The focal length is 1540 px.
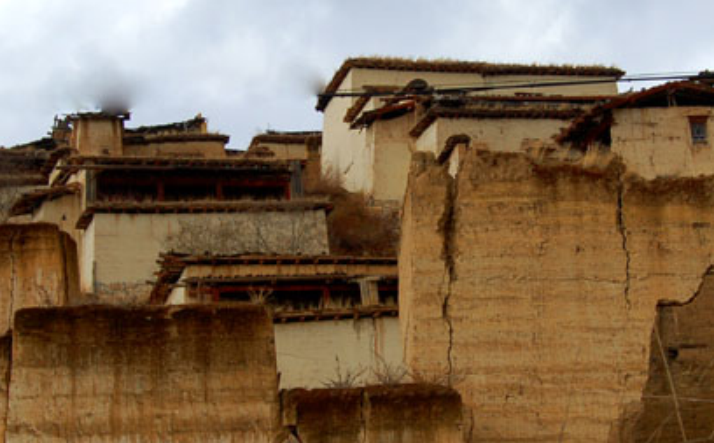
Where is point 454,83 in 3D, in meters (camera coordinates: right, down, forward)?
(2.46, -3.50, 39.05)

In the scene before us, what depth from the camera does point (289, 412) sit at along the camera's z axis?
15.2m

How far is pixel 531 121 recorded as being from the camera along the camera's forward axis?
33604mm

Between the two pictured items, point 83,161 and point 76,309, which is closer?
point 76,309

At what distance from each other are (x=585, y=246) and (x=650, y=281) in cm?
81

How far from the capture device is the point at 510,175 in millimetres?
17114

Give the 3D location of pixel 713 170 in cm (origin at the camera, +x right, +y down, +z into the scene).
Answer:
(711, -101, 3067)

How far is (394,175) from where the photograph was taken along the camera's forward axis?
35.4 metres

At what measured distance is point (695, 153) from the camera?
102 feet

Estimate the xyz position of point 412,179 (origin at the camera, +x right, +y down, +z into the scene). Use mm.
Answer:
(613, -467, 17152)

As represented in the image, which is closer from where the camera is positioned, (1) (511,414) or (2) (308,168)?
(1) (511,414)

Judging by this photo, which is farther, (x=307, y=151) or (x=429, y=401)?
(x=307, y=151)

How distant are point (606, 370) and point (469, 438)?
1.74 meters

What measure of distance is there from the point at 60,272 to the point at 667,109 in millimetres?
17401

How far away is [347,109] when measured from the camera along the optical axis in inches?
1537

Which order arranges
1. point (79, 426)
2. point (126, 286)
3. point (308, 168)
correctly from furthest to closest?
point (308, 168) > point (126, 286) > point (79, 426)

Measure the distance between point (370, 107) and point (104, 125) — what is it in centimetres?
674

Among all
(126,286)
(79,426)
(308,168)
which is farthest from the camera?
(308,168)

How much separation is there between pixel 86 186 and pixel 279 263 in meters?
8.52

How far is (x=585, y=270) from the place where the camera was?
16.9 metres

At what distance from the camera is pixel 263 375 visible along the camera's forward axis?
1532 cm

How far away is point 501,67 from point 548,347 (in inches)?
890

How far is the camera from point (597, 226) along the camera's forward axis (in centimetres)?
1698
